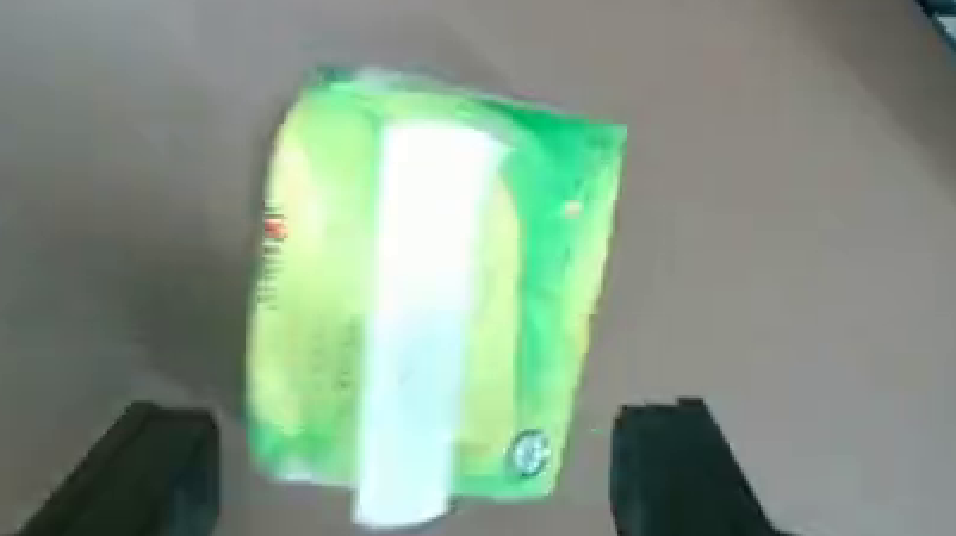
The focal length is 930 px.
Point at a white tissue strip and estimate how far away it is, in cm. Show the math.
Location: (435, 165)
Endpoints: (400, 526), (445, 126)
Span in the image = √((445 − 400)² + (526 − 126)²) = 403 px
Real span ≈ 12.2 cm
Depth = focal length × real span / span in the image = 930 × 12.2 / 403 = 28.2 cm
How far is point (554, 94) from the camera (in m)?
0.357
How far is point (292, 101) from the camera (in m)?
0.325
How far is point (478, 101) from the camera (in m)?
0.293
